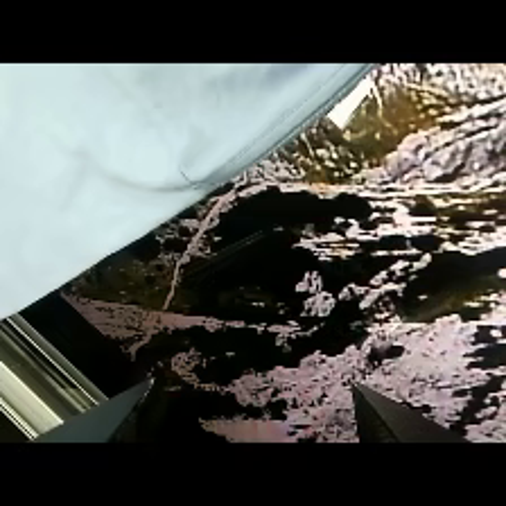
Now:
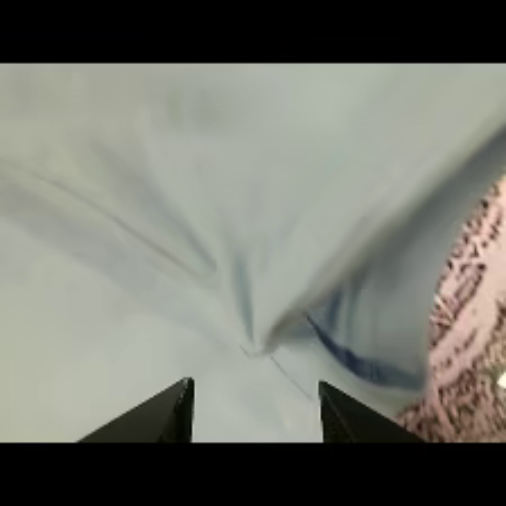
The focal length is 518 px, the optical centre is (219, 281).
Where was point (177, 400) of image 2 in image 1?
on the gripper
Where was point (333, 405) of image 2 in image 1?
on the gripper
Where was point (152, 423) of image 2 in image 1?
on the gripper
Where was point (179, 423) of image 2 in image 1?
on the gripper
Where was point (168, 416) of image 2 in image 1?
on the gripper
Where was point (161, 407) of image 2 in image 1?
on the gripper
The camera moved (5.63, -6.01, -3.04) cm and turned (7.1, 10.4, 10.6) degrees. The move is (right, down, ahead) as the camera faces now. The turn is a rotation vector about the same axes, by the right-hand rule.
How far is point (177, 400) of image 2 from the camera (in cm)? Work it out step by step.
Match in image 1: it moves with the camera, so can't triangulate
Depth by eye ≈ 14.2 cm
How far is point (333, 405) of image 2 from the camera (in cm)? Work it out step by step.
Match in image 1: it moves with the camera, so can't triangulate
Depth by eye ≈ 14.1 cm
